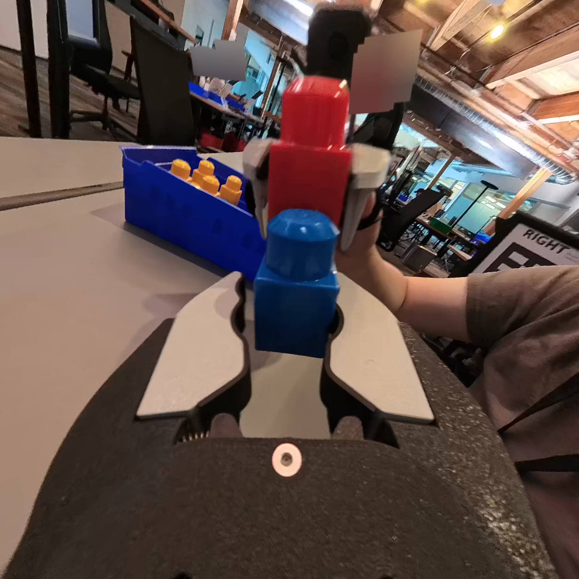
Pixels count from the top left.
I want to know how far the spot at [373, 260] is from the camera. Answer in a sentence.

The distance from the camera to the spot at [373, 260] is 34.5 centimeters.

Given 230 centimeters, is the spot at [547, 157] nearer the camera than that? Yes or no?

no

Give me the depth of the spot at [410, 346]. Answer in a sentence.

Measured from the camera, the spot at [410, 346] is 8.3 centimeters away.

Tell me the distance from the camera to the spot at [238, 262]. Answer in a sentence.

The camera is separated from the spot at [238, 262] by 37.5 centimeters.

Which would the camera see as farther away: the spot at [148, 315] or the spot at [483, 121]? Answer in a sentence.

Between the spot at [148, 315] and the spot at [483, 121], the object deeper in the scene is the spot at [483, 121].

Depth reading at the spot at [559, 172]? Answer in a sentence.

Relative to the camera, the spot at [559, 172] sits at a depth of 481.9 centimeters.

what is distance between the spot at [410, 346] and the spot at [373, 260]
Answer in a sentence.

Between the spot at [410, 346] and the spot at [373, 260], the distance is 28.1 centimeters.

